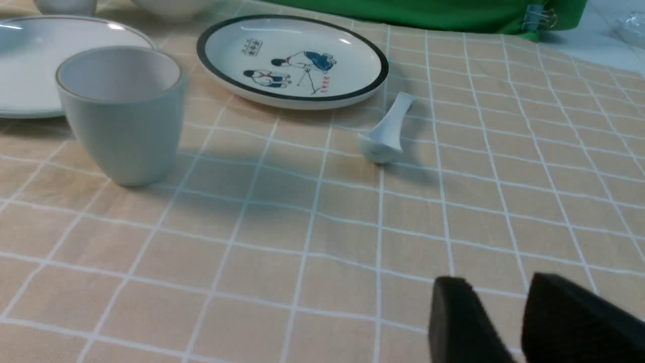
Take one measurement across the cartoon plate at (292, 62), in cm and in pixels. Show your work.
True size ≈ 18.4 cm
Edge pixels: (197, 50), (387, 74)
Size in pixels = √((387 - 197)² + (74 - 50)²) = 192 px
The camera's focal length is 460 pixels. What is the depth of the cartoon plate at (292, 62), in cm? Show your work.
Depth = focal length × true size / size in pixels = 460 × 18.4 / 192 = 44.1 cm
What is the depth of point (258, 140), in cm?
37.9
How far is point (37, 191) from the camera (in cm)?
30.2
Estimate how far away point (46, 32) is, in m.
0.436
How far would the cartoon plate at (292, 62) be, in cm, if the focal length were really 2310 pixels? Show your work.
Depth = focal length × true size / size in pixels = 2310 × 18.4 / 192 = 221.4 cm
